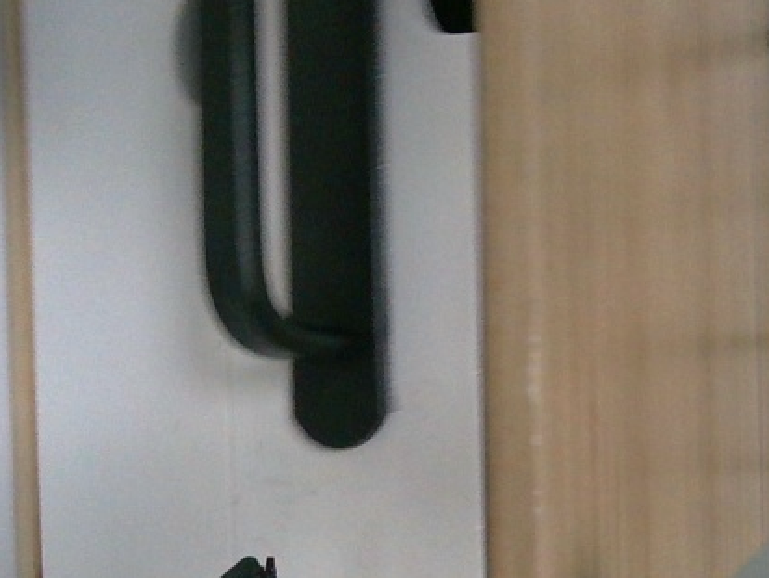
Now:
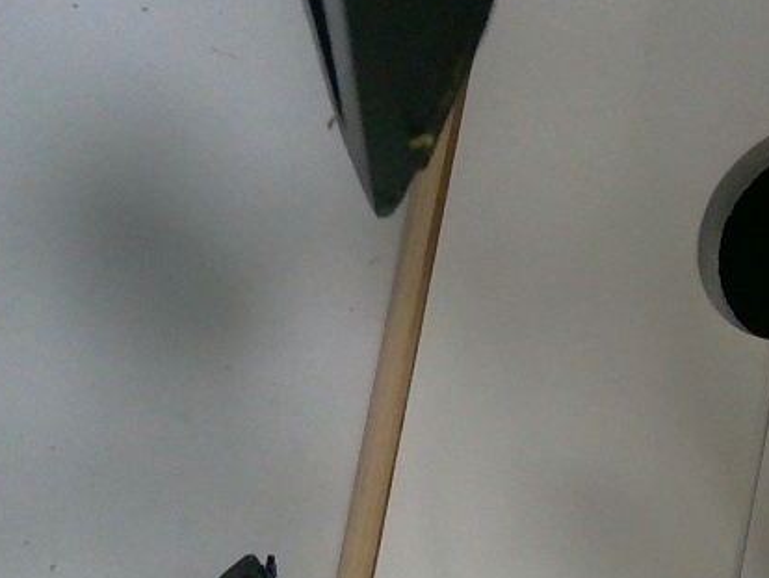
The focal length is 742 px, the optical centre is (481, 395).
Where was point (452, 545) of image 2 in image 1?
[80, 332]
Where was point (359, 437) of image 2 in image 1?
[6, 284]
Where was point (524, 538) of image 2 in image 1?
[119, 303]
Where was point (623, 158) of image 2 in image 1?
[130, 19]
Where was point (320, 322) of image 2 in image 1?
out of view
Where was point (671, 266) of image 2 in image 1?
[167, 86]
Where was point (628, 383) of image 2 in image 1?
[157, 172]
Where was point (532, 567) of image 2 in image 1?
[126, 320]
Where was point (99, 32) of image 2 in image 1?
out of view
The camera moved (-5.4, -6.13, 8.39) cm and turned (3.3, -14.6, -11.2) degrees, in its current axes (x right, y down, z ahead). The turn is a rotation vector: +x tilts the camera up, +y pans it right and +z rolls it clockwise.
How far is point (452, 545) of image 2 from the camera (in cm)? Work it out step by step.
Match in image 1: (80, 332)
Lens distortion: small
With the camera's turn undone = (80, 332) rotated by (-3.3, 14.6, 11.2) degrees = (313, 327)
Disparity in y = 327 - 545 = -218 px
Pixels from centre = 327 - 395 = -68 px
Depth = (focal length * move down - pixels from centre * move ahead) / disparity = (742 * (-6.13) - (-68) * 8.39) / (-218) = (-4548.46 - (-570.52)) / (-218) = -3977.94 / (-218) = 18.2 cm
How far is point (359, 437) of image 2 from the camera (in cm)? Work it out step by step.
Match in image 1: (6, 284)
Lens distortion: small
With the camera's turn undone = (6, 284) rotated by (-3.3, 14.6, 11.2) degrees = (263, 275)
Disparity in y = 275 - 437 = -162 px
Pixels from centre = 275 - 395 = -120 px
Depth = (focal length * move down - pixels from centre * move ahead) / disparity = (742 * (-6.13) - (-120) * 8.39) / (-162) = (-4548.46 - (-1006.8)) / (-162) = -3541.66 / (-162) = 21.9 cm
